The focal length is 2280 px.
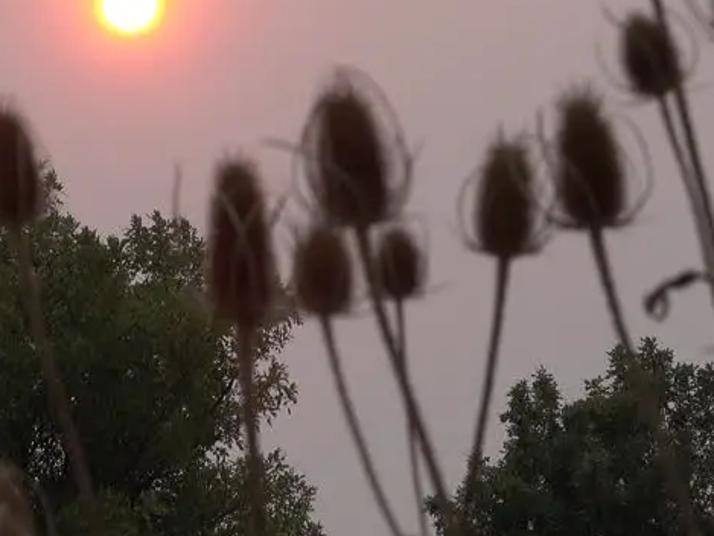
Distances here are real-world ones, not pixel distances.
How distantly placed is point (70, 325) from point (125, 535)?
4804 millimetres

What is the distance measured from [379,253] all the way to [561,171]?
303 millimetres

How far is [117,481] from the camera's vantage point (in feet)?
107

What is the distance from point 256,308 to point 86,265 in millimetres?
32261

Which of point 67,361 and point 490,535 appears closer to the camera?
point 67,361

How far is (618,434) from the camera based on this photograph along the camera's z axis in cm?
4553

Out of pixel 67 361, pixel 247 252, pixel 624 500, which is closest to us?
pixel 247 252

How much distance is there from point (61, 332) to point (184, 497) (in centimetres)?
296

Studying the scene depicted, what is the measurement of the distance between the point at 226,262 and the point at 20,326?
103 feet

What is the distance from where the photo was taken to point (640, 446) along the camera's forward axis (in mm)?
45572

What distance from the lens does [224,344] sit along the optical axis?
3328cm

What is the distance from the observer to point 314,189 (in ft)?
8.12

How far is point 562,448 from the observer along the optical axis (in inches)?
1739

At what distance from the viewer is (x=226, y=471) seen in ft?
112

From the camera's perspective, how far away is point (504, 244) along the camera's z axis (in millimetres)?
2709

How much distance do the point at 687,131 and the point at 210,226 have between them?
1.81ft

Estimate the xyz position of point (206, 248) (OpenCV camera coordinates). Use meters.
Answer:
(-0.16, -0.02, 2.48)

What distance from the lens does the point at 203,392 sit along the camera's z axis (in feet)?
109

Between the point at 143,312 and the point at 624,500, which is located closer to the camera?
the point at 143,312

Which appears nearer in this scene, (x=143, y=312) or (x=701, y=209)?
(x=701, y=209)

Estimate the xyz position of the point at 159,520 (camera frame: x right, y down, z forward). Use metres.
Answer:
(-2.80, 3.56, 32.33)

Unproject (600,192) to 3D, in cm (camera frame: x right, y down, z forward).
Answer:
(28, -9, 268)

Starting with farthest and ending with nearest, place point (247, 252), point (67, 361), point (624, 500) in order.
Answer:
1. point (624, 500)
2. point (67, 361)
3. point (247, 252)
